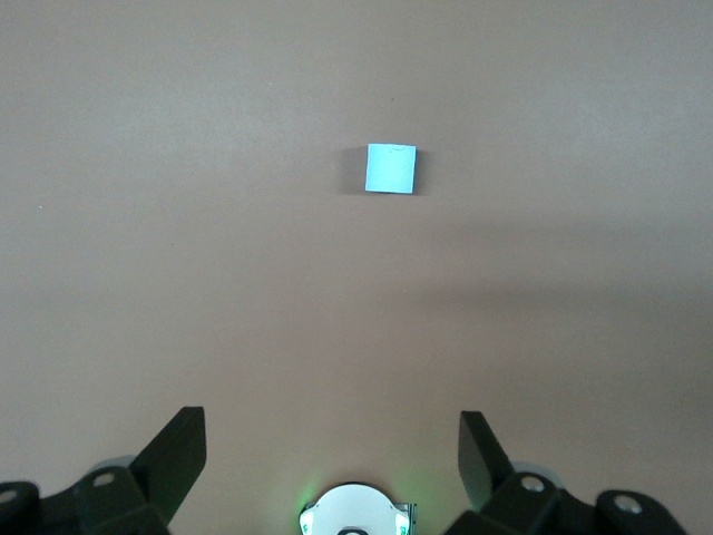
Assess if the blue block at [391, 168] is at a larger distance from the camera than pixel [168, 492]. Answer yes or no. yes
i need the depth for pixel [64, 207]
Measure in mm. 635 mm
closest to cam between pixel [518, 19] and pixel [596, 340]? pixel [518, 19]
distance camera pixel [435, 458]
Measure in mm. 714 mm
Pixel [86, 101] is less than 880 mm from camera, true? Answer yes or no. yes
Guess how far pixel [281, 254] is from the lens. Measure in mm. 645 mm
